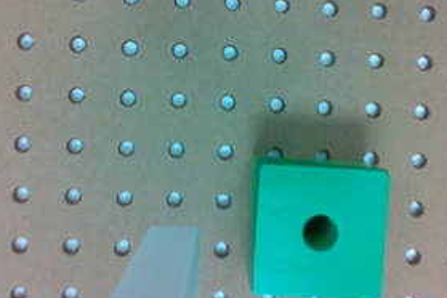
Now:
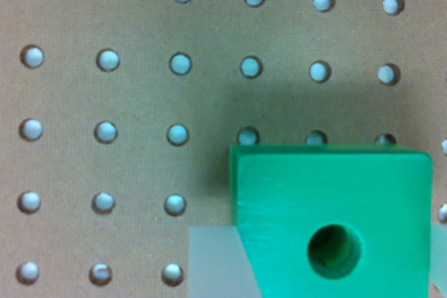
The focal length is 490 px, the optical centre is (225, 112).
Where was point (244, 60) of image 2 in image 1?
[271, 99]
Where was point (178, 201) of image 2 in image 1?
[225, 198]
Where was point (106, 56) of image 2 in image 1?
[177, 97]
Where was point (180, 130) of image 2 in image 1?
[227, 148]
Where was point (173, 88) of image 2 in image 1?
[223, 120]
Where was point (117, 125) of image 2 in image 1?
[184, 145]
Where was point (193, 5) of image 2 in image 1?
[236, 62]
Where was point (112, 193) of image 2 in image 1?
[180, 192]
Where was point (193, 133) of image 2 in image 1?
[236, 151]
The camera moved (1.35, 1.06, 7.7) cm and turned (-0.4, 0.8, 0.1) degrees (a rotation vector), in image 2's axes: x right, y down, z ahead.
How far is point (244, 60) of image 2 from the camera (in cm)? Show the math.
Match in image 1: (271, 99)
Lens distortion: small
With the camera's turn undone = (271, 99) rotated by (0.4, -0.8, -0.1) degrees = (264, 96)
Shift in y = 96 - 60 = 36 px
Pixels from centre = 96 - 112 = -16 px
Depth = (focal length * move down - pixels from centre * move ahead) / shift = (490 * 1.06 - (-16) * 7.7) / 36 = (519.4 - (-123.2)) / 36 = 642.6 / 36 = 17.9 cm
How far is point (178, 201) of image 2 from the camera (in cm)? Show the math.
Match in image 1: (225, 198)
Lens distortion: small
With the camera's turn undone = (225, 198) rotated by (0.4, -0.8, -0.1) degrees = (218, 194)
Shift in x = 218 - 178 = 40 px
Pixels from centre = 218 - 225 = -7 px
Depth = (focal length * move right - pixels from centre * move ahead) / shift = (490 * 1.35 - (-7) * 7.7) / 40 = (661.5 - (-53.9)) / 40 = 715.4 / 40 = 17.9 cm
